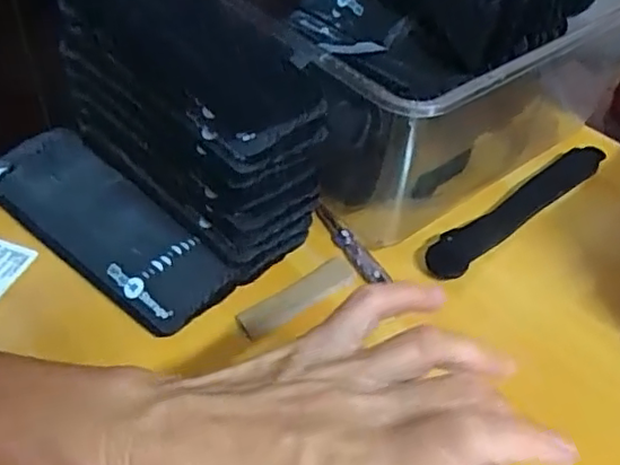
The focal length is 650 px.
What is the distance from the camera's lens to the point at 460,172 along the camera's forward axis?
1.688 ft

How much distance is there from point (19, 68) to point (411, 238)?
35.8 centimetres

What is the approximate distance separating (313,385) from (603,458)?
239 millimetres

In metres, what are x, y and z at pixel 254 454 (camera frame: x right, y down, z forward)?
(-0.020, 0.079, 0.230)

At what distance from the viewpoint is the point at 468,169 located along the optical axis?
0.519 m

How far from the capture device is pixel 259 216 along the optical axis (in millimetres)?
398

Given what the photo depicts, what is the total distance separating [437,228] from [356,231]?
6.0 cm

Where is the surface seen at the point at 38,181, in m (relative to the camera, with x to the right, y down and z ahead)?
(-0.198, -0.038, 0.476)

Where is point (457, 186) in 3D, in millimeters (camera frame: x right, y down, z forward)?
(116, -36, 505)

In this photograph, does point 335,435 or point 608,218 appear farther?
point 608,218

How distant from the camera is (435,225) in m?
0.468

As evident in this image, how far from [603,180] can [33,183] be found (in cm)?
44.6

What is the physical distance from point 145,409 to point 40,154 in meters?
0.307

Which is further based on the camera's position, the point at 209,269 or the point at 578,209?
the point at 578,209

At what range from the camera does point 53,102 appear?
1.900ft

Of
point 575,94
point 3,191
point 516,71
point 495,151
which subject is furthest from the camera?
point 575,94

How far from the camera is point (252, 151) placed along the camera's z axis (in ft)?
1.199

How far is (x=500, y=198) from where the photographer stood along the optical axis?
505 mm

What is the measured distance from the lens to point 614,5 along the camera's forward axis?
3.225ft

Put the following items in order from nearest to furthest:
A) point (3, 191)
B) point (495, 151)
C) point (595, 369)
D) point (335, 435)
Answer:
point (335, 435) → point (595, 369) → point (3, 191) → point (495, 151)

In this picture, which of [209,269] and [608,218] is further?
[608,218]

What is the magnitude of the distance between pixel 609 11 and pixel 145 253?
0.881 m

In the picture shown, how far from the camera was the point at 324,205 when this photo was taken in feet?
1.484
